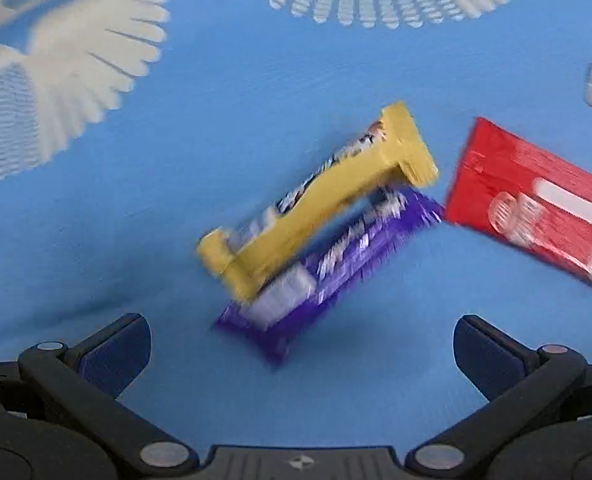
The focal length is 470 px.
> Give the pixel coordinates of a purple bar. If it isn't there, say "absent".
[335, 266]
> Estimate the real-world distance between the spot at [193, 370] and the spot at [418, 293]. Tell me briefly.
It's about 11.5 cm.
> depth from camera for the yellow bar located at [322, 188]
Tell me briefly. If it isn't there, say "absent".
It's roughly 19.9 cm from the lens.
